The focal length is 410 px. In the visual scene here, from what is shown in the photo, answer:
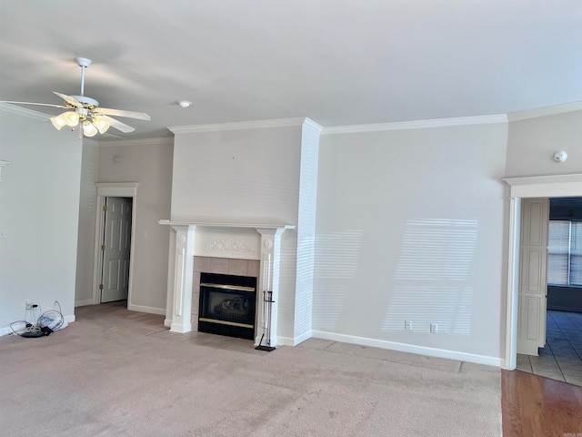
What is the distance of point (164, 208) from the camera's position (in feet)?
21.9

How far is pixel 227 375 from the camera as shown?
13.2ft

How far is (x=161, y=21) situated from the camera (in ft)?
9.19

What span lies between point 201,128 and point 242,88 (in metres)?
1.80

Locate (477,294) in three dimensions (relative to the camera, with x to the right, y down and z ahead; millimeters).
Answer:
(2125, 864, 4711)

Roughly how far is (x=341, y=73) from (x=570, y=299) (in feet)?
28.0

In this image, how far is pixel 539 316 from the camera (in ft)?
17.0

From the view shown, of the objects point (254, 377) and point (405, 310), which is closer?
point (254, 377)

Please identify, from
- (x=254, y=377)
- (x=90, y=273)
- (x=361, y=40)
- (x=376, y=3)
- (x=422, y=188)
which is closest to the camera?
(x=376, y=3)

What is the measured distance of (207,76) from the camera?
3.81 m

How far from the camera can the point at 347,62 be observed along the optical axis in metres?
3.40

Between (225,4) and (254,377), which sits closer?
(225,4)

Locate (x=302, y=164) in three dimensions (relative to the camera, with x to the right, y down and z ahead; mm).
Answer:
(142, -678, 5188)

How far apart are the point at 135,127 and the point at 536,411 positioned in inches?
227

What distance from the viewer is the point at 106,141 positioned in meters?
7.14

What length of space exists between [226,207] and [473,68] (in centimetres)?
341

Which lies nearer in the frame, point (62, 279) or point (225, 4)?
point (225, 4)

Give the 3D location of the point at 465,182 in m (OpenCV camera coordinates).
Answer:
(2.02, -0.42, 4.81)

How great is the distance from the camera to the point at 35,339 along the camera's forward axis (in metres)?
5.02

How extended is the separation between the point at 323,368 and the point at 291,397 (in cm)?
84

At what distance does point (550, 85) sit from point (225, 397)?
3.97m

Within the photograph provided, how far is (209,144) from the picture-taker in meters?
5.77

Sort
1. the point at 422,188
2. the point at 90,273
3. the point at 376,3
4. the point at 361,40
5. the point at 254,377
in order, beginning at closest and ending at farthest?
the point at 376,3 → the point at 361,40 → the point at 254,377 → the point at 422,188 → the point at 90,273
